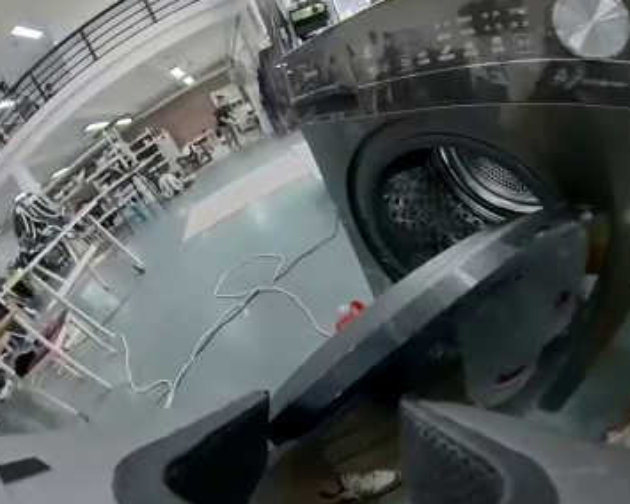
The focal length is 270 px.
Depth of the surface at x=206, y=181 from the viewer (feet)? Number only.
Answer: 13.5
Which of these two is further from the camera: the surface at x=267, y=75, the surface at x=178, y=366?
Answer: surface at x=267, y=75
Give me the depth of the surface at x=235, y=236. I need it in feet. Number only.
Answer: 6.7
how far is it the surface at x=311, y=309 to the surface at x=187, y=29
I need it in feet. Number only.
Answer: 18.8
I'd like the distance from the camera to the surface at x=311, y=309. I need it in feet. Number only.
Answer: 3.7
Between the surface at x=535, y=119 and the surface at x=187, y=29, which is further from where the shot was taken?
Answer: surface at x=187, y=29
how far the surface at x=267, y=75 from the surface at x=206, y=181
I need it in feet. Number only.
Answer: 6.1
